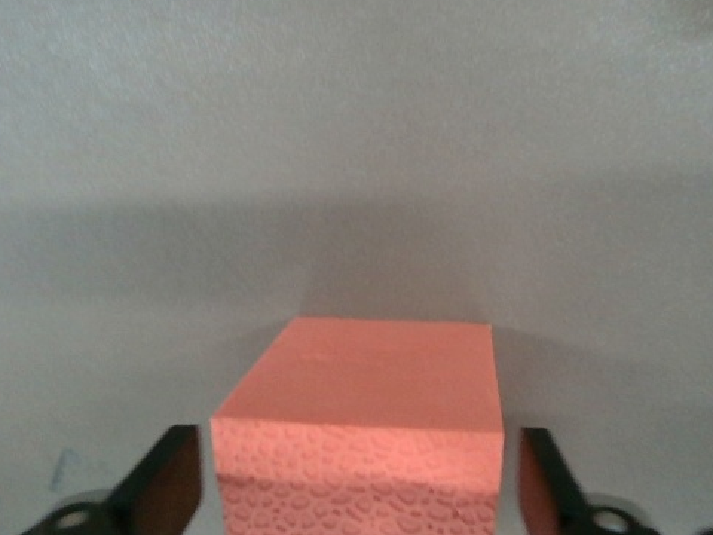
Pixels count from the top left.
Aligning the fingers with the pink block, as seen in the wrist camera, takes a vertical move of 1.1 inches up.
